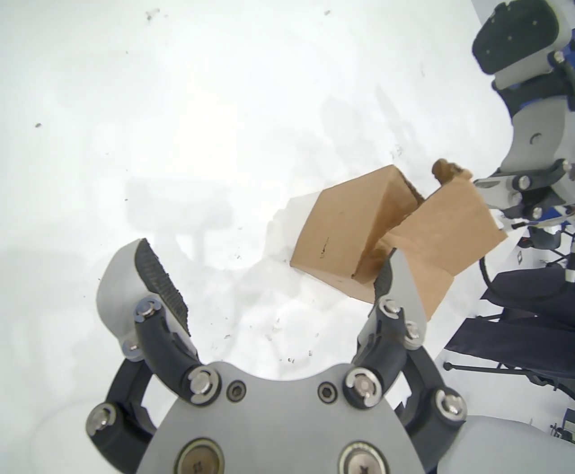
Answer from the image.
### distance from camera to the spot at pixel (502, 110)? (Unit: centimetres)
~37.7 cm

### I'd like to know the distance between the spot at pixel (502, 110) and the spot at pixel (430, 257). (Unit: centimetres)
~50.1 cm

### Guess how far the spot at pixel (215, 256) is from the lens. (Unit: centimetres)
~16.8 cm

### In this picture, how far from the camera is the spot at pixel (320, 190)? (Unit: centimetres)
~20.8 cm

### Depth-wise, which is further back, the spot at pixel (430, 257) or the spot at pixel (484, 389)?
the spot at pixel (484, 389)

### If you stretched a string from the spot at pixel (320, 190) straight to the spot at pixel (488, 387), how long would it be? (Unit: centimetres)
~286.0 cm

